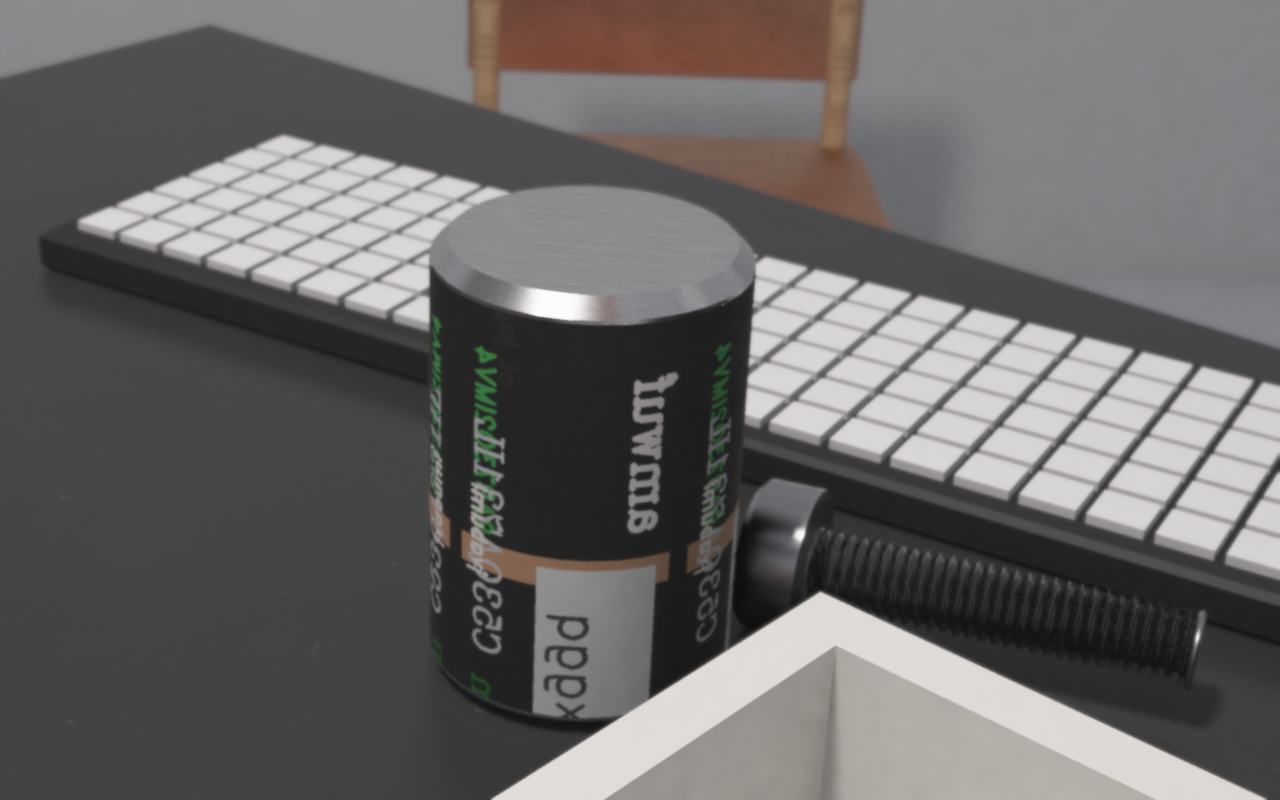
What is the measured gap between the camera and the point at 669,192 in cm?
80.2

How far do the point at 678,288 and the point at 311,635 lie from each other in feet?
0.466

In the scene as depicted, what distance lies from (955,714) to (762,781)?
3.8cm

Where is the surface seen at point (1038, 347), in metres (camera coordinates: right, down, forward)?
(0.125, -0.017, 0.644)

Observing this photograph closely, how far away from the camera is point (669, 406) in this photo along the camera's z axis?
44.4 cm

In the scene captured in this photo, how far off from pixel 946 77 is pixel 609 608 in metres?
2.622

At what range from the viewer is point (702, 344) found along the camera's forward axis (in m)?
0.443

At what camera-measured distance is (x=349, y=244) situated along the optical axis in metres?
0.696

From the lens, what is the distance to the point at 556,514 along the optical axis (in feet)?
1.481

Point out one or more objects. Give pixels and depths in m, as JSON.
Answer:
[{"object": "keyboard", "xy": [823, 379], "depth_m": 0.616}]

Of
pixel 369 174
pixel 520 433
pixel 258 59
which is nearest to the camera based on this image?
pixel 520 433

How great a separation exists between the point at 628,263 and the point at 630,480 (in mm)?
48

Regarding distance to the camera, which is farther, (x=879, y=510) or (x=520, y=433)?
(x=879, y=510)

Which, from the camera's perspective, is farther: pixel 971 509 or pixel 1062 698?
pixel 971 509

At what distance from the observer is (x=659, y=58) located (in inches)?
86.32

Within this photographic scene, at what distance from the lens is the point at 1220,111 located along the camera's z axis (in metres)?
3.032

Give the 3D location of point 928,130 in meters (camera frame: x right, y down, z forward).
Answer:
(0.427, -0.399, 3.027)

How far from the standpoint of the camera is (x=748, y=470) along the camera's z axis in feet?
1.929
